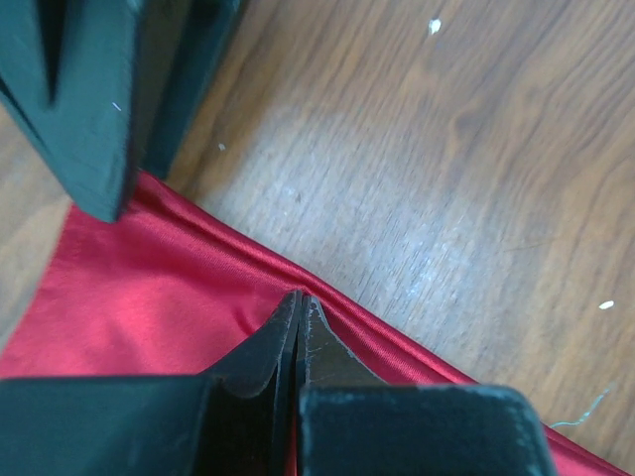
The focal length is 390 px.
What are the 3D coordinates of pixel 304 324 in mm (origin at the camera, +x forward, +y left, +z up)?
(110, 6, -24)

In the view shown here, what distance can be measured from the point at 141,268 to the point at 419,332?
11.5cm

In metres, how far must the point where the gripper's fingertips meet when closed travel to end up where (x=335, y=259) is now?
0.024

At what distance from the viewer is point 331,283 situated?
0.517ft

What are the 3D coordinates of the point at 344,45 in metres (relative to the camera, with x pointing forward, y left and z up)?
(0.164, -0.009, 0.084)

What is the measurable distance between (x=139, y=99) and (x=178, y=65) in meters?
0.051

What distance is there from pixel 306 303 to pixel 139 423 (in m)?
0.103

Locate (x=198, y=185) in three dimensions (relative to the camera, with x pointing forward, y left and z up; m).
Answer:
(0.157, 0.051, 0.022)

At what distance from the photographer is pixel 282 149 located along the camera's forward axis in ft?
0.523

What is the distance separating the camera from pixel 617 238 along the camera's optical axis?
166 mm

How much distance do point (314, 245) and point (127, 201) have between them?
7.0 cm

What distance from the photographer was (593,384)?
0.161 m

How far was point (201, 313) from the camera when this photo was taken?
0.152 meters

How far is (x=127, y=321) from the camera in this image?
15.0 centimetres

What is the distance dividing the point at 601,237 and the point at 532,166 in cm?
4.3

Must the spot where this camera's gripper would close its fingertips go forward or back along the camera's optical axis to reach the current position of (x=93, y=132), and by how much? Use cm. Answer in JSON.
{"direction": "back", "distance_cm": 4.6}

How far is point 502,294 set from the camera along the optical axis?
161 millimetres

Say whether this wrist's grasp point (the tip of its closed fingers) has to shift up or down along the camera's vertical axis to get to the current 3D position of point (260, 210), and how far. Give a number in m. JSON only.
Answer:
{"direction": "up", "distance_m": 0.037}

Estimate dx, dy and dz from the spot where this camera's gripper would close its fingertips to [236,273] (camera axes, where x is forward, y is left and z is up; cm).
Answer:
(0.4, 2.6, 1.2)

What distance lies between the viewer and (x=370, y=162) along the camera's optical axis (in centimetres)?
16.1

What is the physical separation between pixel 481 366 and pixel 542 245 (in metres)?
0.057

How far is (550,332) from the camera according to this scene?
16.2cm
